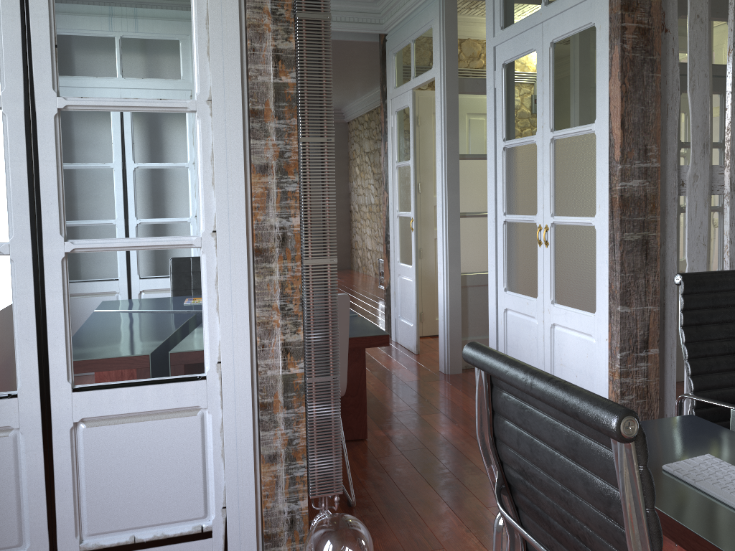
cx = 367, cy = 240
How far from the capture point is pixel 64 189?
1927mm

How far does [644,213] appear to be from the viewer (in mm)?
2358

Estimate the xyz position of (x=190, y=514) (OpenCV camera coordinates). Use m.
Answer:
(-0.58, 0.90, 2.08)

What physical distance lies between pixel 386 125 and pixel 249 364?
4089 mm

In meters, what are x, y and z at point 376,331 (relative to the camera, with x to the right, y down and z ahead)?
(0.04, 0.44, 3.03)

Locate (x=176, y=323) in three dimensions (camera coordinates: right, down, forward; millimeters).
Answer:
(-611, 267, 2039)

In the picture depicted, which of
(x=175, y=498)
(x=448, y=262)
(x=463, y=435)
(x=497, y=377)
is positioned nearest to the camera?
(x=497, y=377)

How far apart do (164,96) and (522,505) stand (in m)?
1.55

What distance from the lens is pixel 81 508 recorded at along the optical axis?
1.99m

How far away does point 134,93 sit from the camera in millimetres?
1968

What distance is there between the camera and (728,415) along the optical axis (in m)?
2.02

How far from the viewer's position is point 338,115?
11.9m

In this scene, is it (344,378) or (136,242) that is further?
(344,378)

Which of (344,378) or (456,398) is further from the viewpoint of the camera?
(456,398)

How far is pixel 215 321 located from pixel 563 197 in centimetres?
191

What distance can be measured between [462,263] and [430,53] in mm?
1600

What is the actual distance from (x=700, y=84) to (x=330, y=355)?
175cm

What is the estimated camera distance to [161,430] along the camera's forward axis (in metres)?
2.04

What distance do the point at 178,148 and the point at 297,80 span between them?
440mm

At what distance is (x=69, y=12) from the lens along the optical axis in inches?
75.0

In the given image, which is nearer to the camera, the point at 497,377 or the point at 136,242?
the point at 497,377

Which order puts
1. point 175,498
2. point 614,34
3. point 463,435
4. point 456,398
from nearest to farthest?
1. point 175,498
2. point 614,34
3. point 463,435
4. point 456,398

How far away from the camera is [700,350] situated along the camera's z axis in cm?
204
